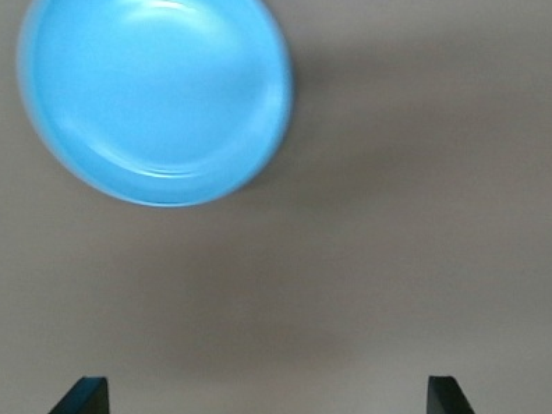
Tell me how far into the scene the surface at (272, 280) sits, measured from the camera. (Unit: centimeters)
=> 49.6
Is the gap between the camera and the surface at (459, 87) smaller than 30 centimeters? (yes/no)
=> No
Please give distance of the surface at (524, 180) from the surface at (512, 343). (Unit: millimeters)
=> 169
